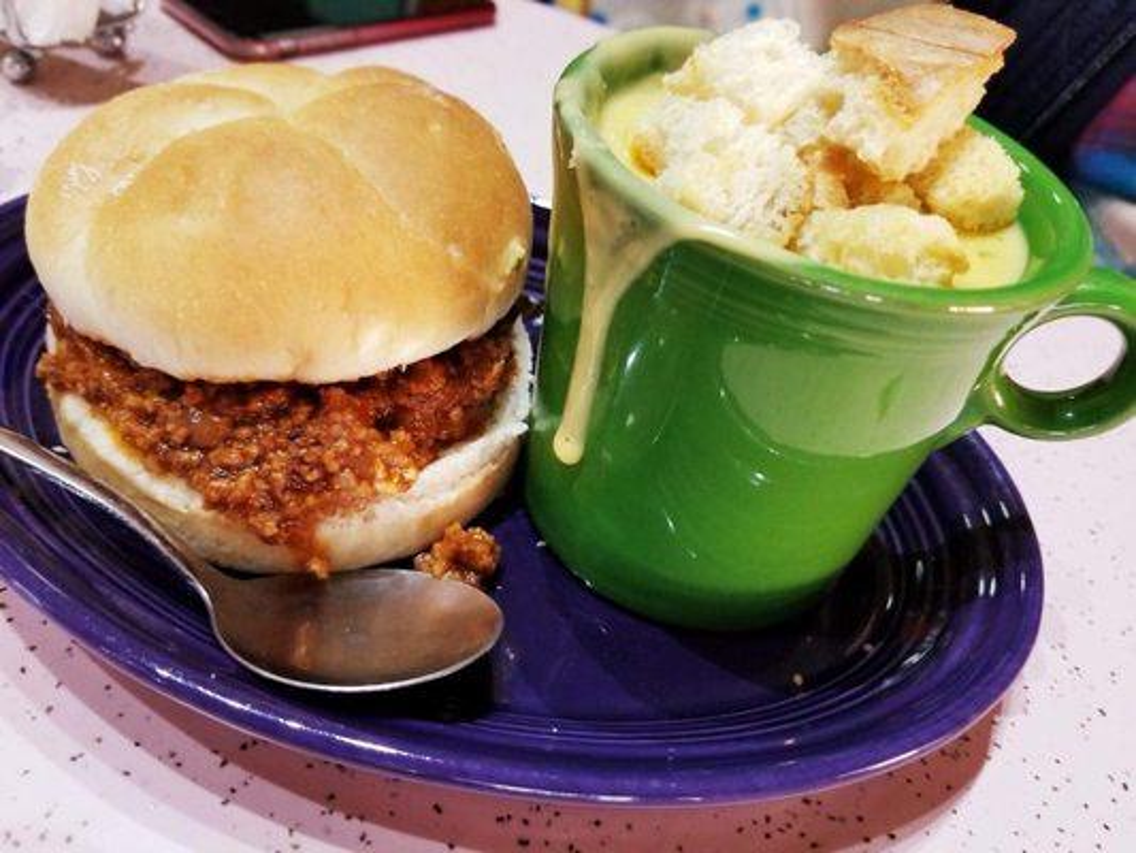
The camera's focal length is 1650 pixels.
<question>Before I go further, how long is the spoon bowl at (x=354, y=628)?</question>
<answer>51 mm</answer>
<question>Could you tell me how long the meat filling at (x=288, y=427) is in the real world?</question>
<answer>83 mm</answer>
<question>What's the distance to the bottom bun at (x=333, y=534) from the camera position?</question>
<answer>308 mm</answer>
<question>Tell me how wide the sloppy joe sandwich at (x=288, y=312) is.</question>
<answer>98 mm</answer>
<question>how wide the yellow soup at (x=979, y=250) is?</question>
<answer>79 mm</answer>
